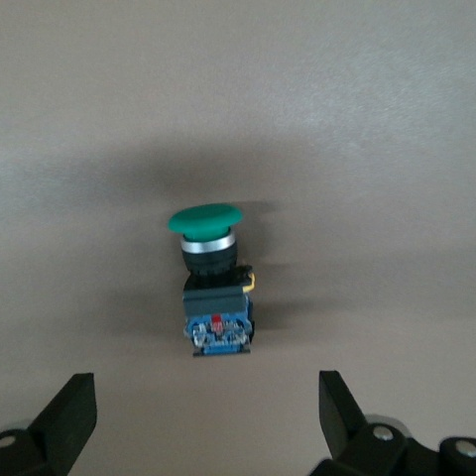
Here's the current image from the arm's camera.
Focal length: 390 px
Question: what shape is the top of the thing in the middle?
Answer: it's a rounded, mushroom-like dome.

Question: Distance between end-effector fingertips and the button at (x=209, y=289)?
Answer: 0.051 m

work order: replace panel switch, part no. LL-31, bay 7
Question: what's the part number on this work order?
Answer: LL-31

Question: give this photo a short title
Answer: push button between gripper jaws

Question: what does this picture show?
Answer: a green-topped push button with a blue lower part lies on a plain pale surface, with two black gripper fingers at the bottom edge.

